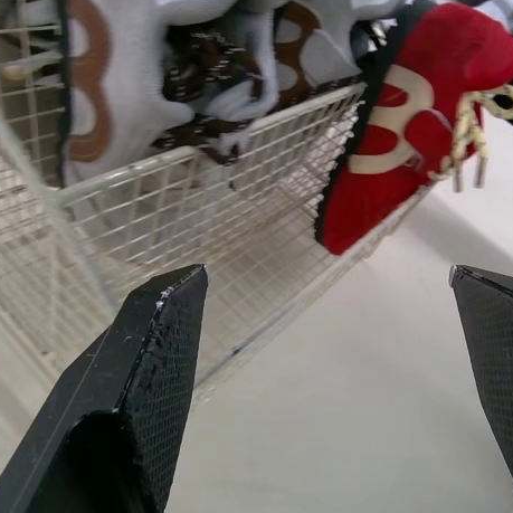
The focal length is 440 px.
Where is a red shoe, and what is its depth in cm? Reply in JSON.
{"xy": [446, 51], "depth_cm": 22.2}
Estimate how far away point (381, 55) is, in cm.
23.4
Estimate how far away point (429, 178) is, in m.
0.255
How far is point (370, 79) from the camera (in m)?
0.241
